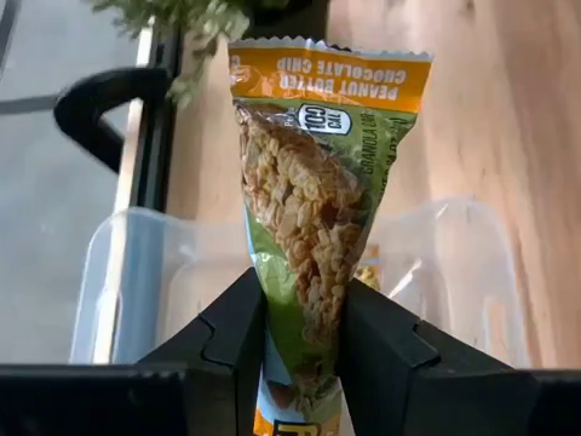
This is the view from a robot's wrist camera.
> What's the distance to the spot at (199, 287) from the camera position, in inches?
Approx. 10.4 inches.
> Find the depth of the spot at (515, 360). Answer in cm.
Approx. 23.0 centimeters.
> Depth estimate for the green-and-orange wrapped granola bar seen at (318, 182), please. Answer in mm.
Approx. 79 millimeters.
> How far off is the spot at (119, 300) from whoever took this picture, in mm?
Approx. 242 millimeters.
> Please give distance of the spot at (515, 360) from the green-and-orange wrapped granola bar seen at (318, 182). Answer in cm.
Approx. 21.3 centimeters.
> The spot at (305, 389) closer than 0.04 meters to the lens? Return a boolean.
False
